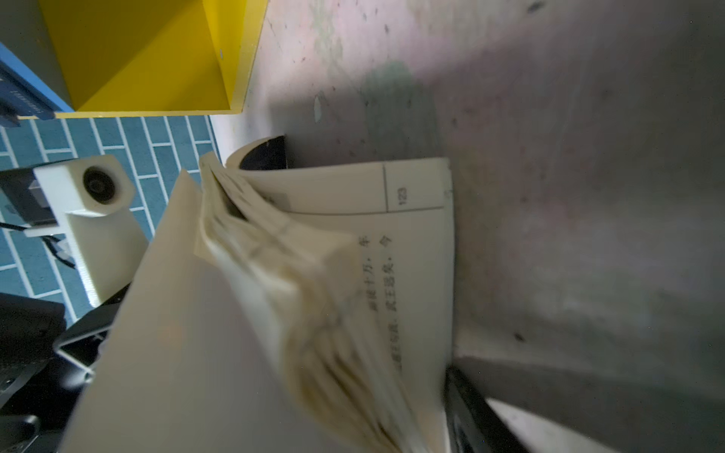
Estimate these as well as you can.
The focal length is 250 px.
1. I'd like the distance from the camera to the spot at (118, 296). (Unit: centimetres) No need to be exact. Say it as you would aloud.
fifteen centimetres
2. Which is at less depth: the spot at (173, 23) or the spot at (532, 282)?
the spot at (532, 282)
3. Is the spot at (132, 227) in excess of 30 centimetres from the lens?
no
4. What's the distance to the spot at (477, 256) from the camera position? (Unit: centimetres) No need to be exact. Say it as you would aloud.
seven centimetres
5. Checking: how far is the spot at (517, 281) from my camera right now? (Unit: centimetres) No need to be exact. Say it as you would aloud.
six centimetres
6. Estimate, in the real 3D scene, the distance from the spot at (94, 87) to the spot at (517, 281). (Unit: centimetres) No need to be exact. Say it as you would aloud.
thirty-five centimetres
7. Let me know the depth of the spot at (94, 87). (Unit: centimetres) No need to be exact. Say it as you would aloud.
twenty-two centimetres
